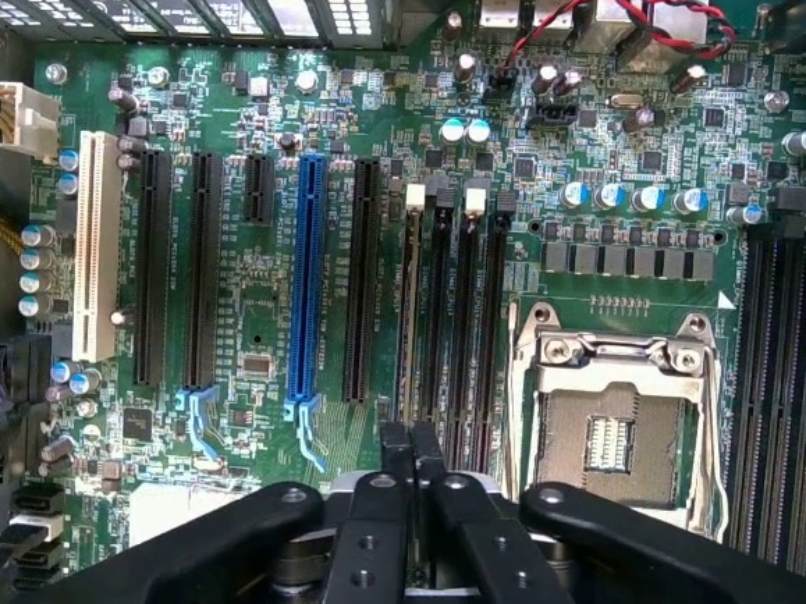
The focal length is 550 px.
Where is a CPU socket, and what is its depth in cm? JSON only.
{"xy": [613, 423], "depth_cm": 20.1}
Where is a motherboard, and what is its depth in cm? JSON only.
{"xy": [267, 292], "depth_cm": 21.2}
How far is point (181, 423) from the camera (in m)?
0.21
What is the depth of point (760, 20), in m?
0.19
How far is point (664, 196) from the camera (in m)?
0.20
